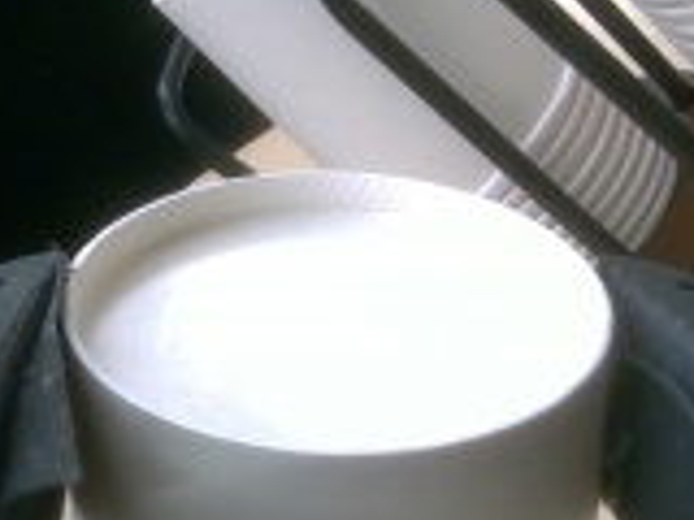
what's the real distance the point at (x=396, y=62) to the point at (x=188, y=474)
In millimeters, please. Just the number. 144
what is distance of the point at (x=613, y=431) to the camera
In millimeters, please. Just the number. 97
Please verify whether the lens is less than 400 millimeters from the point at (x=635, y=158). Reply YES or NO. YES
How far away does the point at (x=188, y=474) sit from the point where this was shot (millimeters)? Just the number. 77
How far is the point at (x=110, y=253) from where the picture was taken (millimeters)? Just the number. 100
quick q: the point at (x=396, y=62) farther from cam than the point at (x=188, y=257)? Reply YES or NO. YES
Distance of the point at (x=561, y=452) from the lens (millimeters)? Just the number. 84
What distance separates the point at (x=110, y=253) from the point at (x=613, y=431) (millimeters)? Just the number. 55
